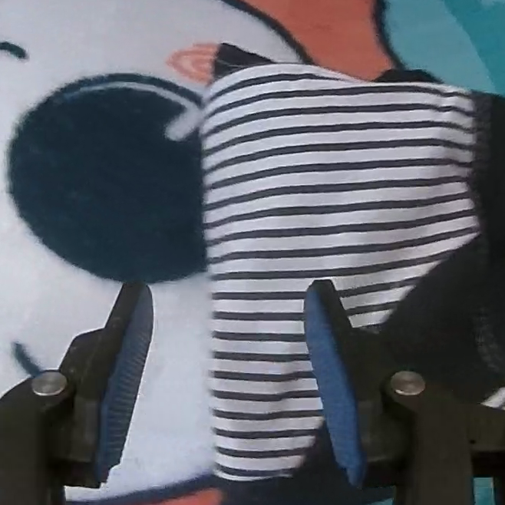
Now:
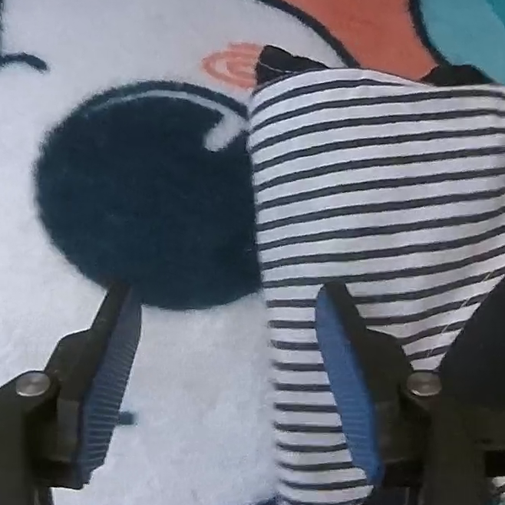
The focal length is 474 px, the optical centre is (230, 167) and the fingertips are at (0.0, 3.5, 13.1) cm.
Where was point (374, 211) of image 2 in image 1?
[308, 192]
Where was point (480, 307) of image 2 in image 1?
[412, 290]
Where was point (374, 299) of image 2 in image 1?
[302, 274]
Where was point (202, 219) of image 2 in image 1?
[156, 199]
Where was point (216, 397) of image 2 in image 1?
[160, 367]
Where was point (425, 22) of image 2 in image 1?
[387, 31]
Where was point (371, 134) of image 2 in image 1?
[308, 122]
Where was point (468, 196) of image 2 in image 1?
[401, 182]
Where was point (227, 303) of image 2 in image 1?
[176, 278]
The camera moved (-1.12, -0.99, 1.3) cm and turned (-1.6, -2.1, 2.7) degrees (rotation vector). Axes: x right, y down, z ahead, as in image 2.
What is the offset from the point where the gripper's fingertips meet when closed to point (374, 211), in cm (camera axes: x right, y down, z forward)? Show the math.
Same point in image 1: (308, 192)
Lens distortion: too large to triangulate
Depth ≈ 13.1 cm
Right of the camera ≈ 4.2 cm
Down from the camera ≈ 1.3 cm
From the fingertips = (right, down, depth) - fingertips = (4.2, 1.3, 13.1) - (0.0, 3.5, 13.1) = (4.2, -2.2, 0.0) cm
If I closed now, would that point be between the fingertips? no
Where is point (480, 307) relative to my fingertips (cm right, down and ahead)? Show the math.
Same point in image 1: (412, 290)
Lens distortion: too large to triangulate
Depth ≈ 12.5 cm
Right of the camera ≈ 7.6 cm
Down from the camera ≈ 4.3 cm
From the fingertips = (right, down, depth) - fingertips = (7.6, 4.3, 12.5) - (0.0, 3.5, 13.1) = (7.6, 0.8, -0.6) cm
If I closed now, would that point be between the fingertips? no
